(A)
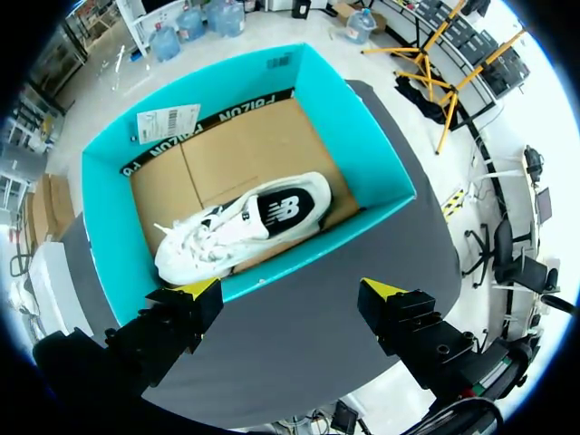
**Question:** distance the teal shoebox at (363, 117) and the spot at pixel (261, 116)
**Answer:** ~21.1 cm

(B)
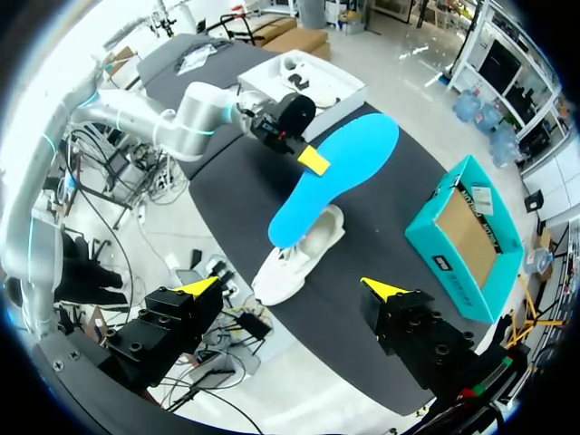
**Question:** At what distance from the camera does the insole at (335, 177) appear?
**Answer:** ~25.4 cm

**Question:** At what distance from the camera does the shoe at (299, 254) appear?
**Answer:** ~35.2 cm

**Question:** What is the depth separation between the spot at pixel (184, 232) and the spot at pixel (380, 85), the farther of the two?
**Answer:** ~22.5 cm

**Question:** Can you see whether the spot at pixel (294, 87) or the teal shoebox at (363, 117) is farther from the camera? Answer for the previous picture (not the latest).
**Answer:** the spot at pixel (294, 87)

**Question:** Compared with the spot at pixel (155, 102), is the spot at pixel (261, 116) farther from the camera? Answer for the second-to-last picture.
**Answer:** yes

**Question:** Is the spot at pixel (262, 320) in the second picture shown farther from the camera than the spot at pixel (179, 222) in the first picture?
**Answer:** yes

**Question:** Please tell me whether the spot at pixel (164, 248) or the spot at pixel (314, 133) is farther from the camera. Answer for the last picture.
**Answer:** the spot at pixel (164, 248)

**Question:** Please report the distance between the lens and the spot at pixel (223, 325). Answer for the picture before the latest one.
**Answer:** ~29.3 cm

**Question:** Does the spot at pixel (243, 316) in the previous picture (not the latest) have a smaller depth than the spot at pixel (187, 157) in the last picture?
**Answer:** yes

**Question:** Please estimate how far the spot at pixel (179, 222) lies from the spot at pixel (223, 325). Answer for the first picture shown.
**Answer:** ~20.2 cm

